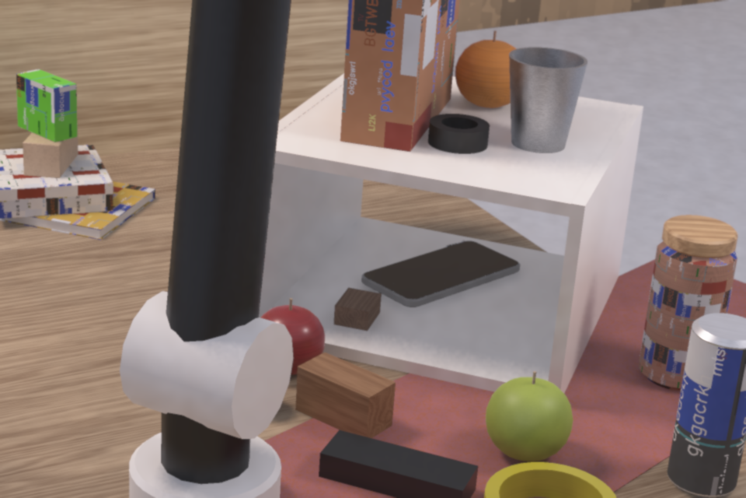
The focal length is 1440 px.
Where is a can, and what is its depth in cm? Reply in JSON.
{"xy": [711, 408], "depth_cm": 105.6}
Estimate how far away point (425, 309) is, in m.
1.333
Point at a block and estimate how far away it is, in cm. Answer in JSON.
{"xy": [345, 395], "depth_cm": 112.9}
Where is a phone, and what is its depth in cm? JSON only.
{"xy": [440, 273], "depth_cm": 138.9}
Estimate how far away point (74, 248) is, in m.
1.436
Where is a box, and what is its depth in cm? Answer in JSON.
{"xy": [47, 105], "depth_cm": 147.1}
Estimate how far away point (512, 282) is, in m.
1.402
